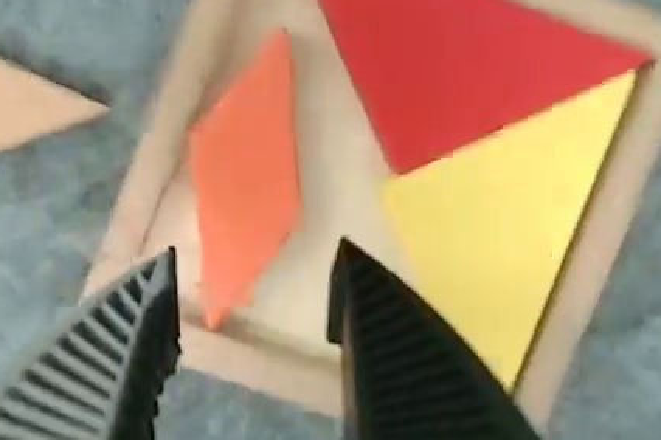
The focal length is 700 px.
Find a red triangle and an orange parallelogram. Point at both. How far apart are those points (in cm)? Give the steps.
Red triangle: pixel (441, 44), depth ≈ 17.5 cm
Orange parallelogram: pixel (242, 175), depth ≈ 17.2 cm
Gap in the image plane ≈ 6.0 cm
Depth gap = 17.5 − 17.2 = 0.3 cm
Total distance = √(gap in the image plane² + depth gap²) = √(6.0² + 0.3²) = 6.0 cm
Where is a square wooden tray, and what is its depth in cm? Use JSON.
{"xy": [263, 357], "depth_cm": 18.1}
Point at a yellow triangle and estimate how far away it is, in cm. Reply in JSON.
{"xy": [519, 220], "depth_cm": 17.9}
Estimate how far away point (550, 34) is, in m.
0.176
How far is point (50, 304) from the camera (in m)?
0.181
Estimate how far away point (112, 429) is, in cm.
8.5
